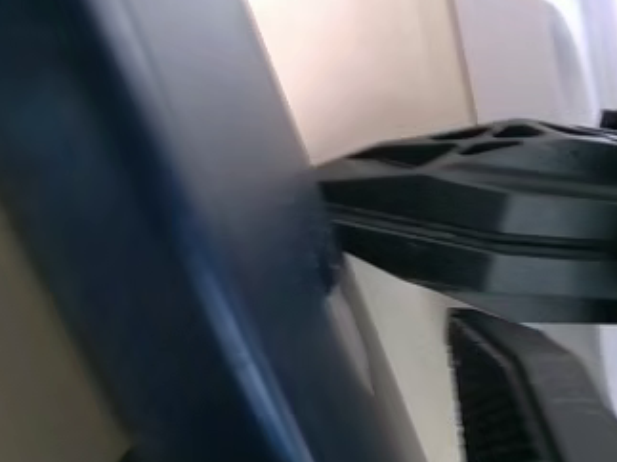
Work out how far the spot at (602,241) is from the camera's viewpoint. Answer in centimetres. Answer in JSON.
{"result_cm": 12.1}
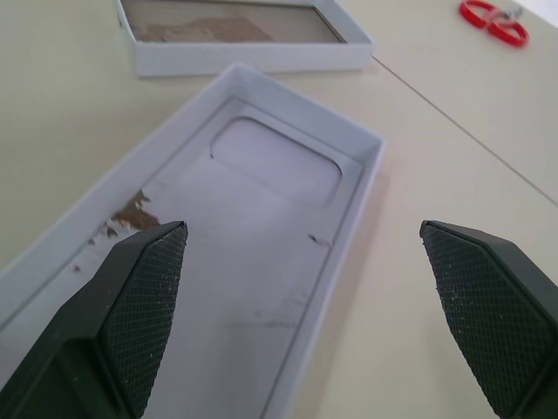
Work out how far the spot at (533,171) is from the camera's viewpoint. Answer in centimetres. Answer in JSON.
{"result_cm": 27.5}
